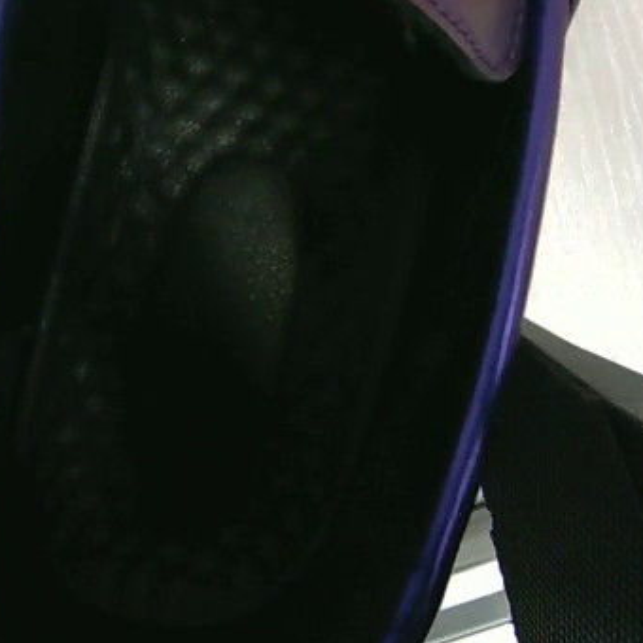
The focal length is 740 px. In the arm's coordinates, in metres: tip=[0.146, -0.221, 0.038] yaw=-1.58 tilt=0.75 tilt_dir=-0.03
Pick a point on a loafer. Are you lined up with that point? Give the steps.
Loafer: at (256, 97)
Where the gripper would land if lowered straight down: (219, 305)
Error right in the image ≈ 0.007 m
Error up in the image ≈ 0.041 m
Image right, in the arm's axes = (cos(yaw), sin(yaw)) = (cos(-1.58), sin(-1.58)) = (-0.009, -1.000)
Image up, in the arm's axes = (-sin(yaw), cos(yaw)) = (1.000, -0.009)
Move = error right × image right + error up × image up = 0.007 × (-0.009, -1.000) + 0.041 × (1.000, -0.009) = (0.041, -0.007) m
Goal = tip + move = (0.146, -0.221) + (0.041, -0.007) = (0.187, -0.228) m
Distance to move = √(0.041² + (-0.007)²) = 0.042 m
Lined up (within 0.02 m)? 0.042 ≥ 0.02, so no
